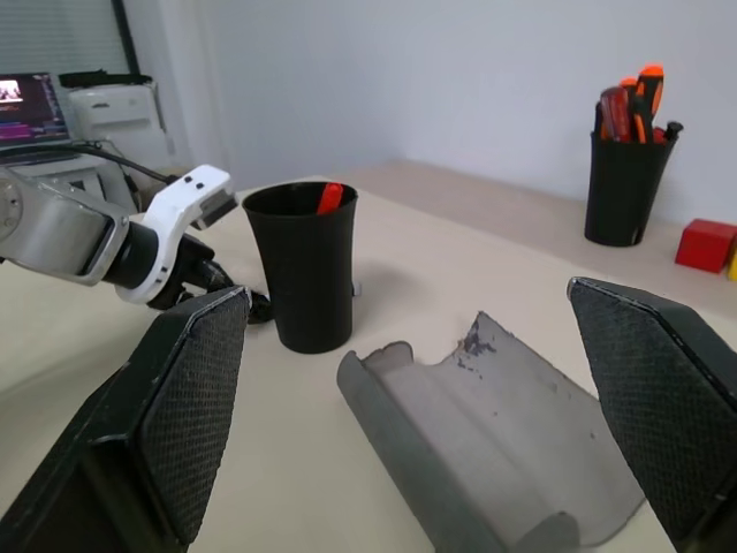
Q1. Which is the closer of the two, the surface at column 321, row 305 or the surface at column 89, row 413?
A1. The surface at column 89, row 413

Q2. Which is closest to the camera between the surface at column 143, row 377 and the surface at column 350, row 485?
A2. The surface at column 143, row 377

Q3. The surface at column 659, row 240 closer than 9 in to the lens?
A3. No

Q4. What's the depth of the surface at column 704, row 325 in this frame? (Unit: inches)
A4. 2.8 in

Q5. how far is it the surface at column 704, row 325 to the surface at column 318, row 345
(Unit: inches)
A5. 10.8 in

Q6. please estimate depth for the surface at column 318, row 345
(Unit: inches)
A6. 12.9 in

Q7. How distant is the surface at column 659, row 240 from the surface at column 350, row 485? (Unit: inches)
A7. 17.7 in

